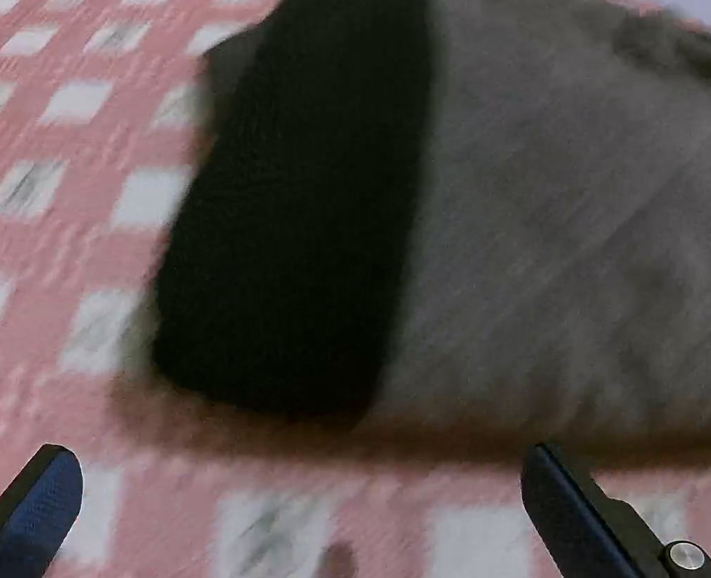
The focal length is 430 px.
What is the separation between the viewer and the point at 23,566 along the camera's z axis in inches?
2.25

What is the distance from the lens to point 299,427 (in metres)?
0.154

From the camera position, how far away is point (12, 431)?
128 mm

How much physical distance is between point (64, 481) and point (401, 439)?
11.2 centimetres

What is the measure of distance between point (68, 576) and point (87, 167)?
0.184 meters

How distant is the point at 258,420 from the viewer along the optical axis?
153 mm

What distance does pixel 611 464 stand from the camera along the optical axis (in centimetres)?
15.7

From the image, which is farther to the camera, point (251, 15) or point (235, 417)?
point (251, 15)

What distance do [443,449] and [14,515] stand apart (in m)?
0.137

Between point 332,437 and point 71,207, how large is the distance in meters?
0.155

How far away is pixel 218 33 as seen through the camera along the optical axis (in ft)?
0.840

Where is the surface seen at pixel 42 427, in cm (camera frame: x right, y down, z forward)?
(-11.3, 5.2, 13.2)

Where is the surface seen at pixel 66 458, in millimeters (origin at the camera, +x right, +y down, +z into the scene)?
(-65, 40, 83)

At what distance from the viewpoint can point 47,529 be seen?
0.070 metres

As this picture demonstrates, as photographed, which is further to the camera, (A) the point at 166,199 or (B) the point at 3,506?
(A) the point at 166,199

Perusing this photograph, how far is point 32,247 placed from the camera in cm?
16.5

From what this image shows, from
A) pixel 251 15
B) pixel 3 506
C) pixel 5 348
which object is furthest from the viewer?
pixel 251 15
